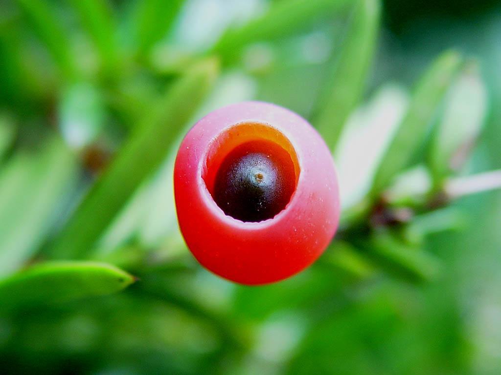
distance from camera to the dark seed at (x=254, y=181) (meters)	0.043
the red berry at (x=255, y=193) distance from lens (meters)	0.043
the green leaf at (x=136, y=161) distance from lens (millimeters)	54
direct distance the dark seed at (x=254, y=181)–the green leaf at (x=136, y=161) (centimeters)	1.3
